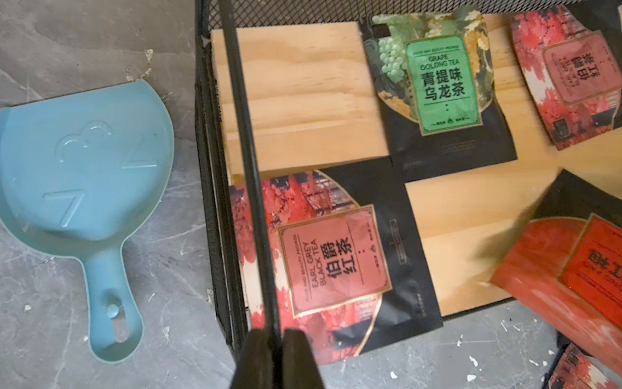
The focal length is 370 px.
How far apart, point to point, are the point at (617, 182) and the point at (489, 102) (metres)? Answer in a sentence.
Answer: The point at (617, 182) and the point at (489, 102) sit about 0.087 m from each other.
How far apart, point to point, are the point at (508, 265) and the point at (510, 362) (metres)? Answer in a sentence.
Answer: The point at (508, 265) and the point at (510, 362) sit about 0.253 m from each other.
How far apart, point to point, are the point at (90, 103) and the point at (203, 327) (metres)? Answer in a sentence.
Answer: The point at (90, 103) and the point at (203, 327) sit about 0.205 m from each other.
In this picture, how far from the camera is the point at (489, 102) (metres)? Answer in a sentence.
Answer: The z-distance from the camera to the point at (489, 102) is 0.204 m.
Camera distance of the point at (617, 182) (metres)? Answer in a sentence.
Answer: The camera is separated from the point at (617, 182) by 0.226 m.
The point at (203, 327) — depth (metres)? Answer in a sentence.
Answer: From the viewpoint of this photo, the point at (203, 327) is 0.312 m away.
